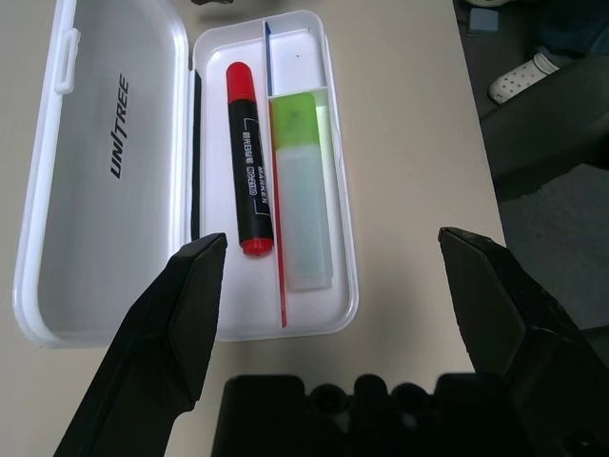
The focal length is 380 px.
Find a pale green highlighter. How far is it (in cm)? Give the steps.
Location: (306, 190)
Opposite edges: (291, 95), (311, 290)
Size in pixels = √((311 − 291)² + (290 − 95)²) = 196 px
Real size ≈ 11.2 cm
Depth = focal length × real size / size in pixels = 380 × 11.2 / 196 = 21.7 cm
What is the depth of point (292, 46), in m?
0.243
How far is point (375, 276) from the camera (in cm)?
19.3
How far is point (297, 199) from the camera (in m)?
0.202
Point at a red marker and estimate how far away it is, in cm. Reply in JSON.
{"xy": [249, 171], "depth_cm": 20.5}
